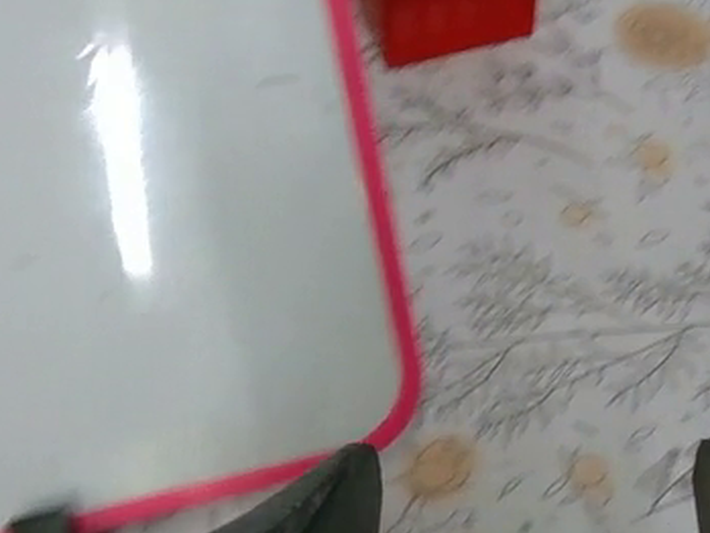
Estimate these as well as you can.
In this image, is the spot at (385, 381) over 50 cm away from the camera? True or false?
false
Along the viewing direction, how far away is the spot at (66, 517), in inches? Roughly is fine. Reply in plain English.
The spot at (66, 517) appears at a camera distance of 9 in.
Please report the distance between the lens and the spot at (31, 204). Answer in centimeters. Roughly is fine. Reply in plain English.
The spot at (31, 204) lies at roughly 22 cm from the camera.
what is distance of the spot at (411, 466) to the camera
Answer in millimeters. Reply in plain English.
The distance between the lens and the spot at (411, 466) is 262 mm.
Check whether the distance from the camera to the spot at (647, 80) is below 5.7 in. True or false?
false
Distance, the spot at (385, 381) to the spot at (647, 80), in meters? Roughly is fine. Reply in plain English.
The straight-line distance between the spot at (385, 381) and the spot at (647, 80) is 0.18 m.
